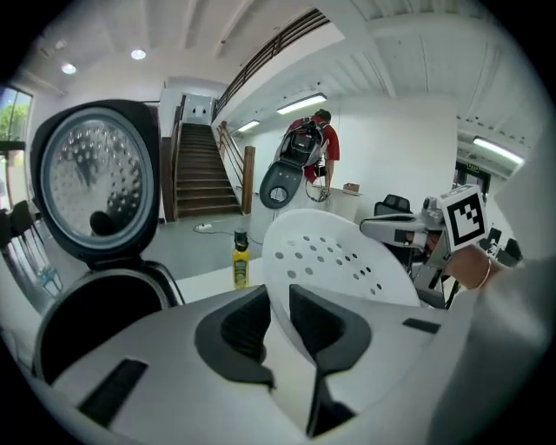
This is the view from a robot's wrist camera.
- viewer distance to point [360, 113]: 167 cm
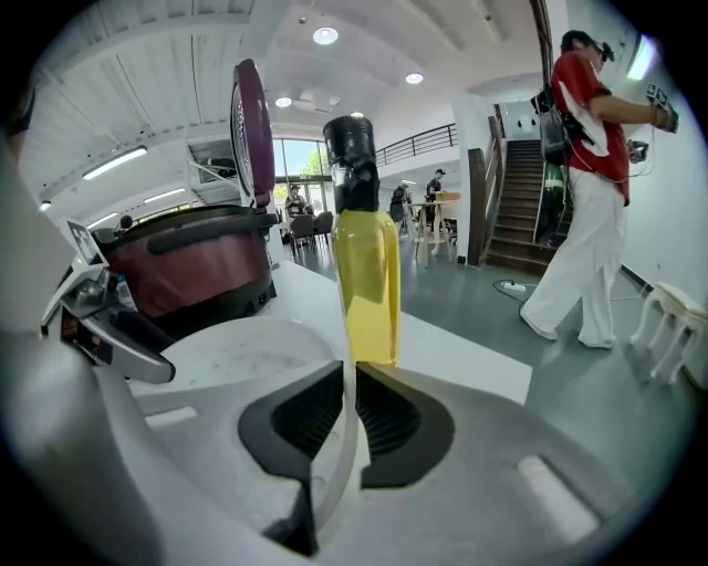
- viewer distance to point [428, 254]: 229 cm
